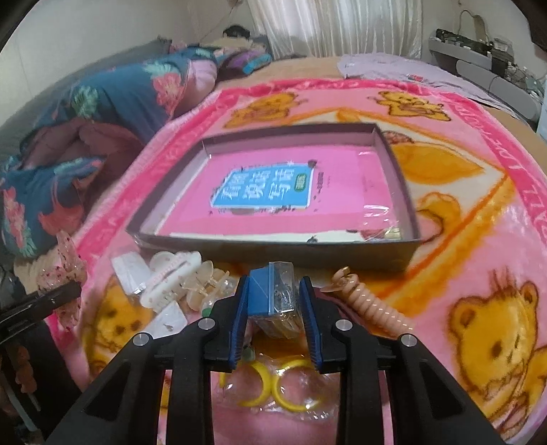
Input: Distance from the shallow grey box at (401, 179) to pixel (101, 138)? Roughly is fine.
Output: 710 mm
Input: Say how much deeper pixel (282, 54) sits than the shallow grey box at (401, 179). Roughly is fine.
Output: 1883 mm
Input: is pixel (167, 173) further away than 120 mm from cam
True or false?
Output: True
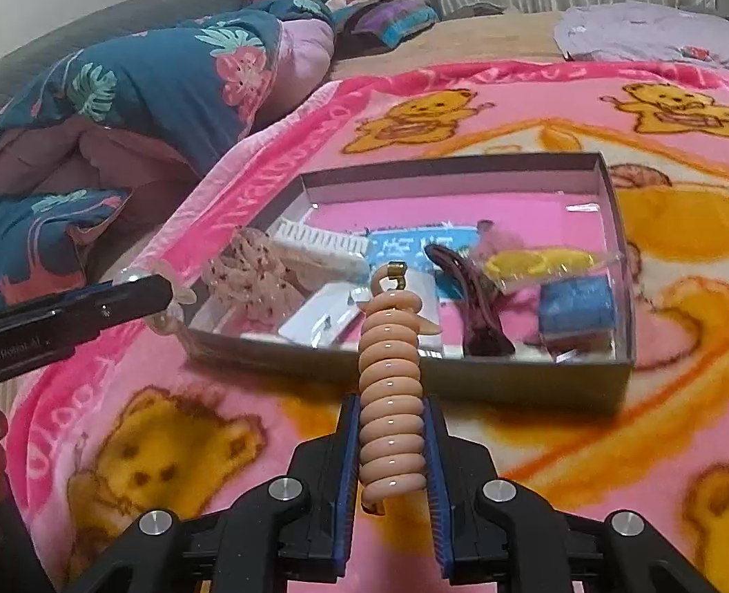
Input: Distance from the peach spiral hair coil at (391, 381) to pixel (87, 511)? Roughly is fine.
Output: 273 mm
Input: Say how much deeper pixel (87, 511) sits than pixel (379, 311). Roughly is fine.
Output: 98 mm
Input: is the peach spiral hair coil at (391, 381) further away than 67 mm from cam
True or false?
Output: True
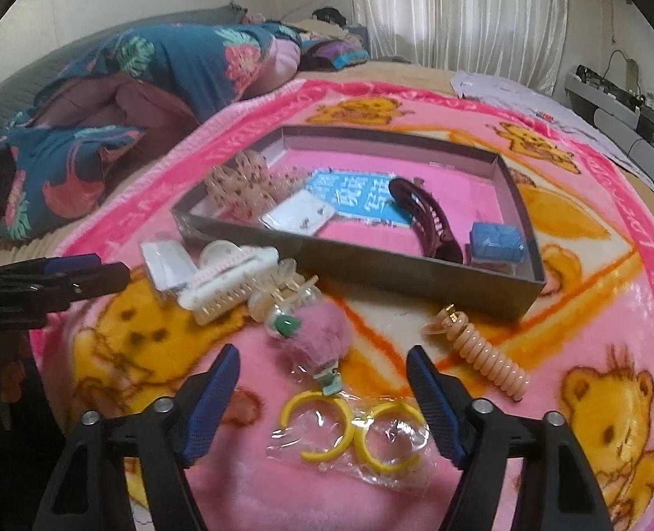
Input: Distance from pixel (479, 342) to the grey open box at (371, 262)? Roughly is fine.
Output: 83 mm
Input: Say how much deeper the dark red hair clip at (425, 216) sits than the pink pom-pom at (321, 339). Roughly is fine.
Output: 80 mm
Input: is the bag at (353, 430) further away than 50 mm from cam
True or false?
Output: True
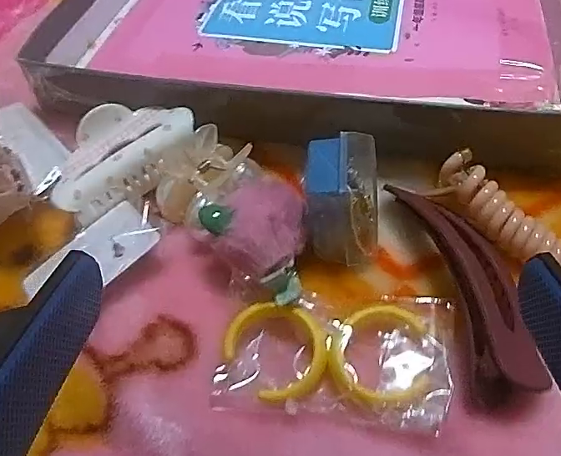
Input: Distance from the open box at (315, 119) to the dark barrette at (474, 293)? Roughly is fine.
Output: 103 mm
Input: Say how much deeper the open box at (315, 119) sits than the dark barrette at (474, 293). Roughly is fine.
Output: 51 mm
Input: is pixel (116, 311) further away than 430 mm from cam
True or false?
Output: False
